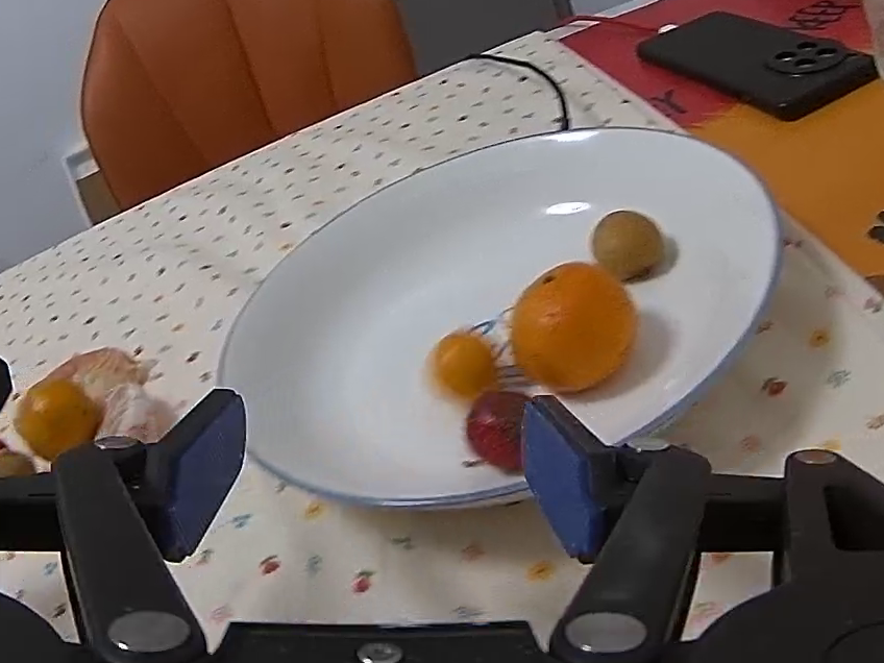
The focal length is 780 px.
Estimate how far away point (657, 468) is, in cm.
8.7
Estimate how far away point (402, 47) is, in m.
0.965
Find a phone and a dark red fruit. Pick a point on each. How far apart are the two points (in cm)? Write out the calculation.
Phone: pixel (783, 72), depth ≈ 37.2 cm
Dark red fruit: pixel (493, 420), depth ≈ 21.8 cm
Difference across the image ≈ 22.9 cm
Depth difference = 37.2 − 21.8 = 15.4 cm
Straight-line distance = √(difference across the image² + depth difference²) = √(22.9² + 15.4²) = 27.6 cm
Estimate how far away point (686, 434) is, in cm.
21.5
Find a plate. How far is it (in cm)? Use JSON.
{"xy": [325, 350], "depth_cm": 30.9}
